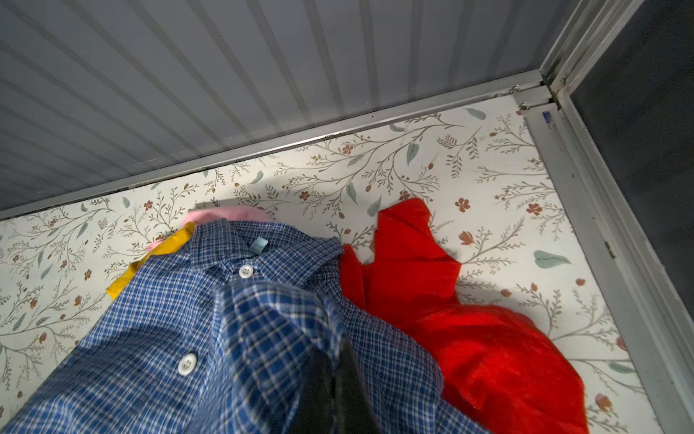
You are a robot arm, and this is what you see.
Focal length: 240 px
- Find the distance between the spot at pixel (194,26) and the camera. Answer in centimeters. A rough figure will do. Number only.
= 27
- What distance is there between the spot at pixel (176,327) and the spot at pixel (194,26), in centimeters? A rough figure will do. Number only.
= 29
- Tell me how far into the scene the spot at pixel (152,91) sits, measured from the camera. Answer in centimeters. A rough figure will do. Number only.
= 34
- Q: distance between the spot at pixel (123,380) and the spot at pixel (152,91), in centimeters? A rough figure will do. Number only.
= 33
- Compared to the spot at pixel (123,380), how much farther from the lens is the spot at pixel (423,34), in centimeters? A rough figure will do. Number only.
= 12
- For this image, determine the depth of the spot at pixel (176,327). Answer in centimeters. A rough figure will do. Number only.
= 21
